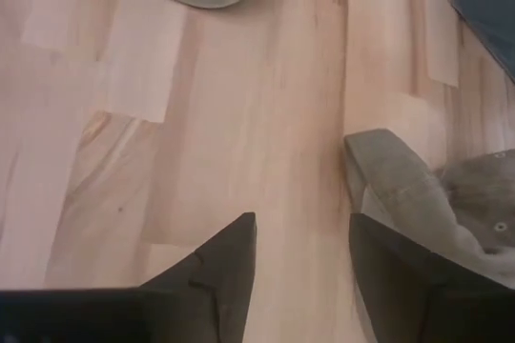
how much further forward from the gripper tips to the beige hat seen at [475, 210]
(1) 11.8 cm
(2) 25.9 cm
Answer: 1
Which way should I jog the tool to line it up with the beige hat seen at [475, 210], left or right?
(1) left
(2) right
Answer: 2
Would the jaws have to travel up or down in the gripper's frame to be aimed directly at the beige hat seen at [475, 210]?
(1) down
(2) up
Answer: 1
